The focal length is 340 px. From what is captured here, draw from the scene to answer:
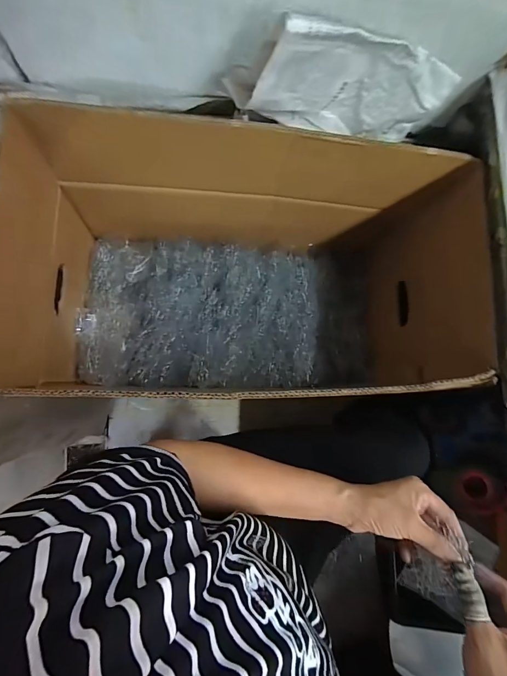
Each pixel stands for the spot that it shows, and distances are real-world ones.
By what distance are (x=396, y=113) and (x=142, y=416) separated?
3.141 ft

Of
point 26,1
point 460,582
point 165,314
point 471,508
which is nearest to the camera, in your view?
point 460,582

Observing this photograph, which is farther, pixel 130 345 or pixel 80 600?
pixel 130 345

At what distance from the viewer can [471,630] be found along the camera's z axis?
0.305 m

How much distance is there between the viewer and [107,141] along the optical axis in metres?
0.470

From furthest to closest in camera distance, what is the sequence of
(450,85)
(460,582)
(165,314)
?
(165,314) > (450,85) > (460,582)

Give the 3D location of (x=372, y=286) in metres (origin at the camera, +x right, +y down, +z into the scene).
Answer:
(0.252, -0.110, 0.717)

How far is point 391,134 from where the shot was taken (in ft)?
1.665

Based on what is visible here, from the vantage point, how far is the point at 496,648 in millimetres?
288

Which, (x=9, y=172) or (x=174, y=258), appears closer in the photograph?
(x=9, y=172)

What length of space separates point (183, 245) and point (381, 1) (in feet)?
1.631

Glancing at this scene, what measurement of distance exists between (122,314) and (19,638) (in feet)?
1.904

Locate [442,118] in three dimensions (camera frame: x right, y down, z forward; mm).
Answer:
(288, -335, 514)

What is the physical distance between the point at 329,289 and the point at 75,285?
1.684 feet

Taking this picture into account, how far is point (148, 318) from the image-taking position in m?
0.678

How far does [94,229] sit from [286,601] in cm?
65.5

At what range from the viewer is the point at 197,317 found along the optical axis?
70.5 cm

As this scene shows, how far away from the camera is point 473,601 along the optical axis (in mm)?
317

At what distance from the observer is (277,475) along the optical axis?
0.381 meters

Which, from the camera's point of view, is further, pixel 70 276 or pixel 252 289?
pixel 252 289

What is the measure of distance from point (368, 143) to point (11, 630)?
531mm

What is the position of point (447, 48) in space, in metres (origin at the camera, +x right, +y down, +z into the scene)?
(0.233, -0.349, 0.406)

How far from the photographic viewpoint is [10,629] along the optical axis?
0.128m
